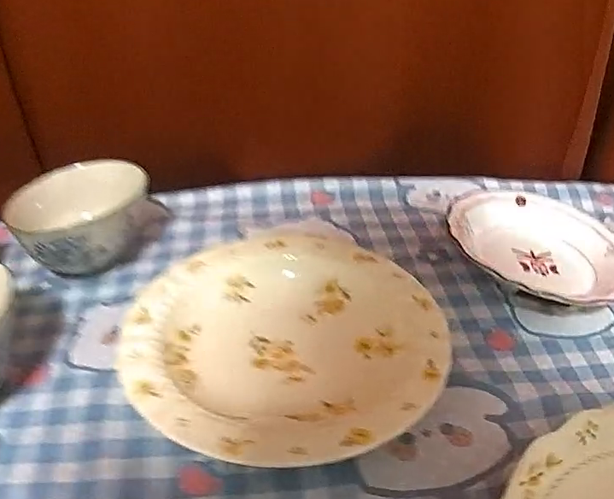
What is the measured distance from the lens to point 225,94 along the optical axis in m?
0.49

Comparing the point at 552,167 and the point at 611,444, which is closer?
the point at 611,444

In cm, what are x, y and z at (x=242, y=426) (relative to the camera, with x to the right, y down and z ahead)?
(-3.4, 8.9, 25.5)

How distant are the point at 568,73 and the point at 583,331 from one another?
0.29 m

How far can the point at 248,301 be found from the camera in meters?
0.37

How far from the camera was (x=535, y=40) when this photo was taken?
476mm

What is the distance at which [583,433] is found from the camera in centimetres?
25.2

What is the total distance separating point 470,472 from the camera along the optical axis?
0.876 ft

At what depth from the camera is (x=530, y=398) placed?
0.31m

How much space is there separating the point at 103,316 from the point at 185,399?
0.475ft

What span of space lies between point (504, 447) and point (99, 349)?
0.919ft

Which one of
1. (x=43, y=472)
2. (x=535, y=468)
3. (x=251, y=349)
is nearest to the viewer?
(x=535, y=468)

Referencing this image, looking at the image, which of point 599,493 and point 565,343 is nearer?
point 599,493

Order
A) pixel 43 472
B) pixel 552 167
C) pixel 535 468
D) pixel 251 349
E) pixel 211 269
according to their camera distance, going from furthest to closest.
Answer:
pixel 552 167 > pixel 211 269 > pixel 251 349 > pixel 43 472 > pixel 535 468

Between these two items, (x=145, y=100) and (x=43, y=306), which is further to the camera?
(x=145, y=100)

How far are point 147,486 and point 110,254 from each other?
204 millimetres

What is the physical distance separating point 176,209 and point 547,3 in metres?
0.42

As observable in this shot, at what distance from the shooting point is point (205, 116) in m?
0.50

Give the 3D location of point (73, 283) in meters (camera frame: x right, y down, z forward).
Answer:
(-0.198, 0.021, 0.417)

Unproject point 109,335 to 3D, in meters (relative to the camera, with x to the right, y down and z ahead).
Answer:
(-0.144, 0.057, 0.362)

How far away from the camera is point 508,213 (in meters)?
0.48

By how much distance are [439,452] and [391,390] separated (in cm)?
4.8

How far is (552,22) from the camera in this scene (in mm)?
462
